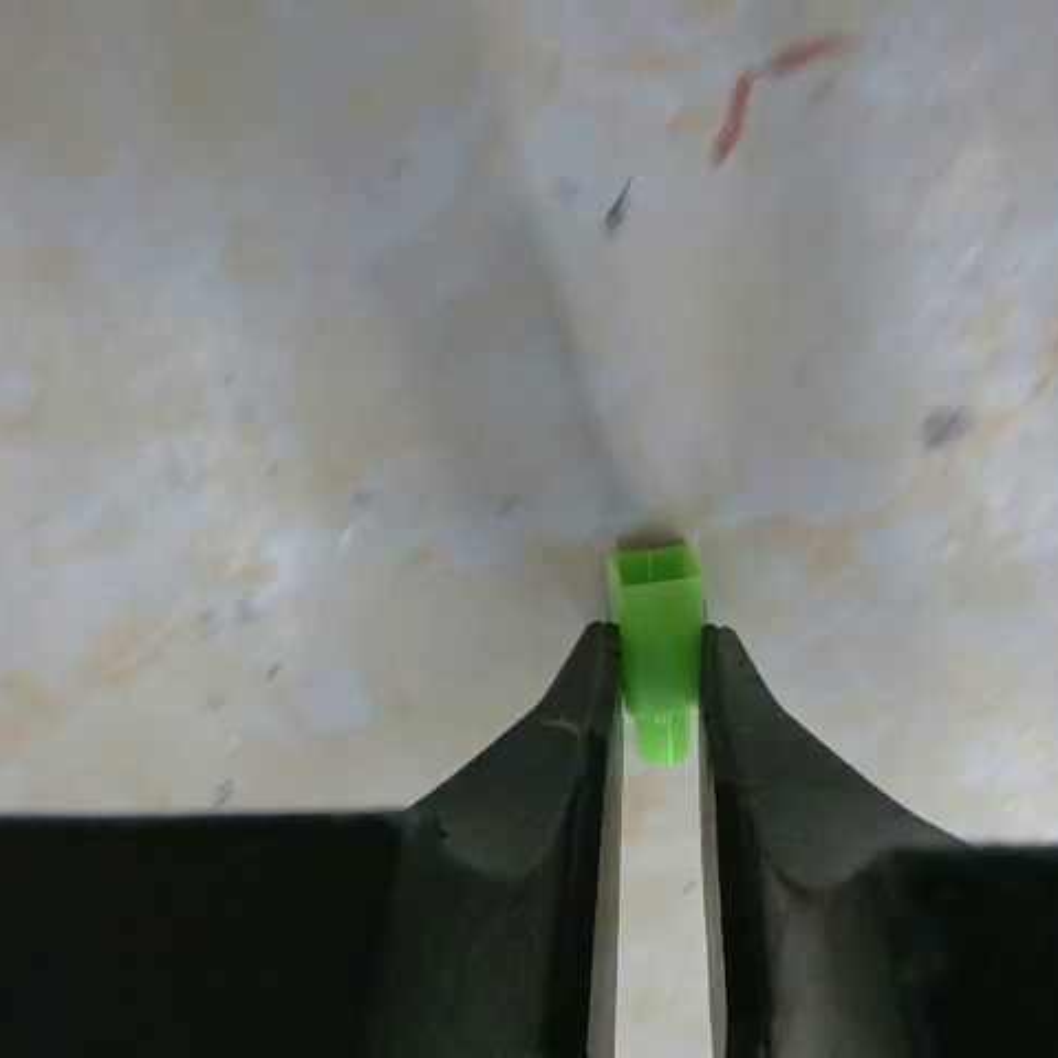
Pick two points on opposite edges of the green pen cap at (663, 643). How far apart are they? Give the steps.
Physical size ≈ 3.7 cm
Edge pixels: (651, 546), (678, 763)
Apparent size = √((678 − 651)² + (763 − 546)²) = 219 px
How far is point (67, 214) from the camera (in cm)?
12.8
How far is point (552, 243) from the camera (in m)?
0.13
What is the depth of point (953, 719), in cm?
16.6
